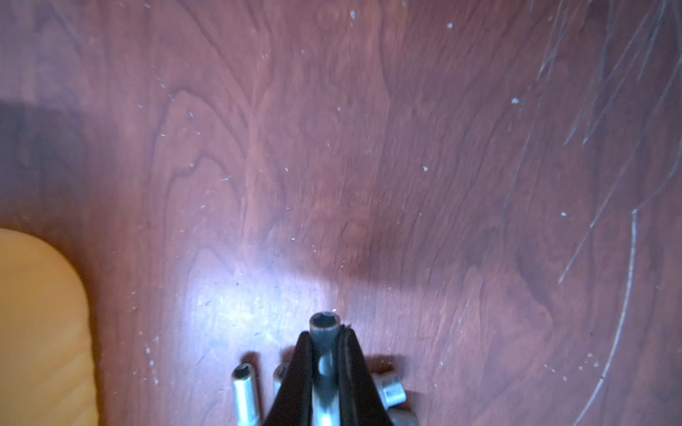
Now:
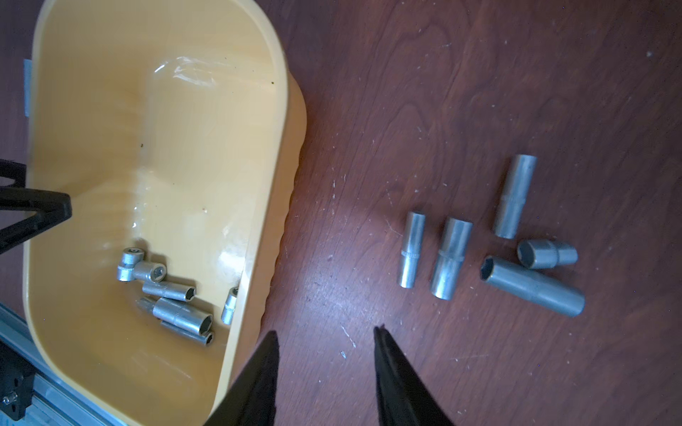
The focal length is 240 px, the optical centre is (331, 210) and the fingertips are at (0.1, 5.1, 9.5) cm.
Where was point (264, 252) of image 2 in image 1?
out of view
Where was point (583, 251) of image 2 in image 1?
[418, 370]
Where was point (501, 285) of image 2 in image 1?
out of view
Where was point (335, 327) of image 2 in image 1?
out of view
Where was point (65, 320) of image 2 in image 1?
out of view
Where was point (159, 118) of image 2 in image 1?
out of view
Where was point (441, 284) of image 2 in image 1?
out of view
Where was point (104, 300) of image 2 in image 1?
out of view
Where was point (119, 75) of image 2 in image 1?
out of view
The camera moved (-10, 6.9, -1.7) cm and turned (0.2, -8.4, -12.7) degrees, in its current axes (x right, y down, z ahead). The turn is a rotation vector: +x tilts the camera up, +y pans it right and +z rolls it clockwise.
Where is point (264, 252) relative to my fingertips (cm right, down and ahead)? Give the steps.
In image 1: out of view, so can't triangulate
Estimated depth ~ 13.1 cm
Right of the camera ~ -3.7 cm
Down from the camera ~ 2.1 cm
From the fingertips = (right, down, depth) - fingertips = (-3.7, 2.1, 13.1) - (0.1, 5.1, 9.5) = (-3.8, -3.0, 3.6) cm
Would closing now pinch that exact spot? no
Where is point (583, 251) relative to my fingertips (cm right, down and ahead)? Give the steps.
In image 1: (418, 370)
Lens distortion: small
Without the rotation = (418, 370) rotated by (-0.2, 8.4, 12.7) degrees = (419, 400)
Shift in x = 419 - 583 = -164 px
Pixels from centre = 419 - 331 = 88 px
Depth = (focal length * move right - pixels from centre * move ahead) / shift = (240 * (-10) - 88 * (-1.7)) / (-164) = (-2400 - (-149.6)) / (-164) = -2250.4 / (-164) = 13.7 cm
Right of the camera ~ 14.5 cm
Down from the camera ~ 2.2 cm
From the fingertips = (right, down, depth) - fingertips = (14.5, 2.2, 13.7) - (0.1, 5.1, 9.5) = (14.4, -2.9, 4.2) cm
Would closing now pinch that exact spot? no
